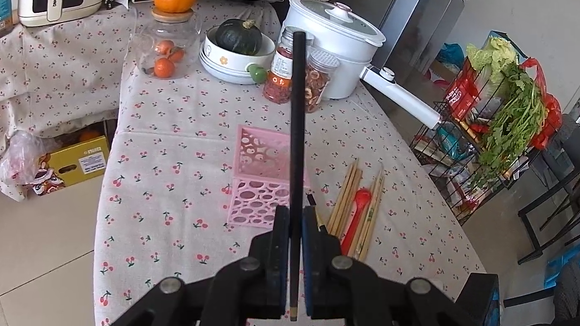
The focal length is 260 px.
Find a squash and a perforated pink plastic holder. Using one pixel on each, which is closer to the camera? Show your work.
Squash: at (238, 36), depth ≈ 45.3 cm
Perforated pink plastic holder: at (258, 194), depth ≈ 25.8 cm
Compare the depths: 25.8 < 45.3
Closer: perforated pink plastic holder
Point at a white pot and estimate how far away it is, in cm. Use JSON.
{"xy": [339, 32], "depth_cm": 44.1}
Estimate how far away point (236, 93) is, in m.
0.481
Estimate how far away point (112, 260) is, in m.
0.205
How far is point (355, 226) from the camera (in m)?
0.352
